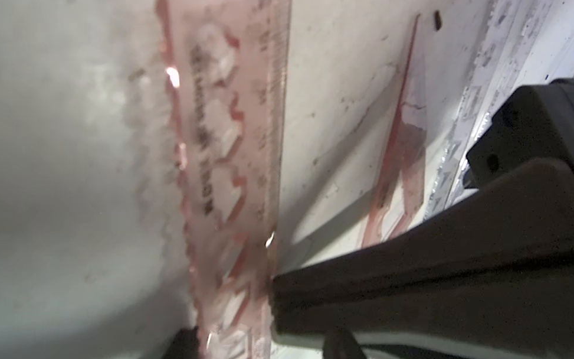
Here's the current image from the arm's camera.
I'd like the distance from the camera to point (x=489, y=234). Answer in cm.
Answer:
10.2
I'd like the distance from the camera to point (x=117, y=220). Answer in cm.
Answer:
6.5
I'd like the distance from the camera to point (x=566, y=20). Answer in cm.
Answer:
29.3
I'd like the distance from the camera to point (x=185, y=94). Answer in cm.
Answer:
6.1
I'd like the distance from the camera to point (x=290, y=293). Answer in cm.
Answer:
10.8
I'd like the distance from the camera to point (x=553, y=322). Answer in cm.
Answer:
9.3
